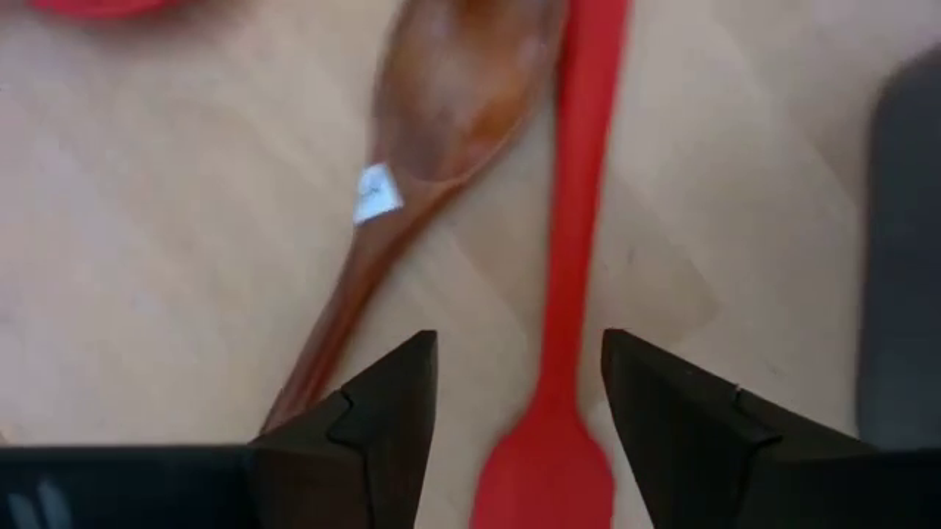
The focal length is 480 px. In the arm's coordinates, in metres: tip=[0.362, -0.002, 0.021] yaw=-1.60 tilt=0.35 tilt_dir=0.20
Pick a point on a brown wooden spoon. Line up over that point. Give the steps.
Brown wooden spoon: at (468, 65)
Going straight down, the gripper lands at: (517, 334)
Error right in the image ≈ -0.012 m
Error up in the image ≈ 0.069 m
Image right, in the arm's axes = (cos(yaw), sin(yaw)) = (cos(-1.60), sin(-1.60)) = (-0.029, -1.000)
Image up, in the arm's axes = (-sin(yaw), cos(yaw)) = (1.000, -0.029)
Move = error right × image right + error up × image up = -0.012 × (-0.029, -1.000) + 0.069 × (1.000, -0.029) = (0.069, 0.010) m
New position = tip + move = (0.362, -0.002) + (0.069, 0.010) = (0.431, 0.008) m
Distance to move = √(0.069² + 0.010²) = 0.070 m
Already lined up (within 0.02 m)? 0.070 ≥ 0.02, so no
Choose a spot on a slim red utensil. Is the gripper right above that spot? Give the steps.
Slim red utensil: at (547, 482)
Going straight down, the gripper lands at: (517, 334)
Error right in the image ≈ 0.009 m
Error up in the image ≈ -0.041 m
Image right, in the arm's axes = (cos(yaw), sin(yaw)) = (cos(-1.60), sin(-1.60)) = (-0.029, -1.000)
Image up, in the arm's axes = (-sin(yaw), cos(yaw)) = (1.000, -0.029)
Move = error right × image right + error up × image up = 0.009 × (-0.029, -1.000) + (-0.041) × (1.000, -0.029) = (-0.041, -0.008) m
New position = tip + move = (0.362, -0.002) + (-0.041, -0.008) = (0.321, -0.010) m
Distance to move = √((-0.041)² + (-0.008)²) = 0.042 m
Lined up (within 0.02 m)? 0.042 ≥ 0.02, so no
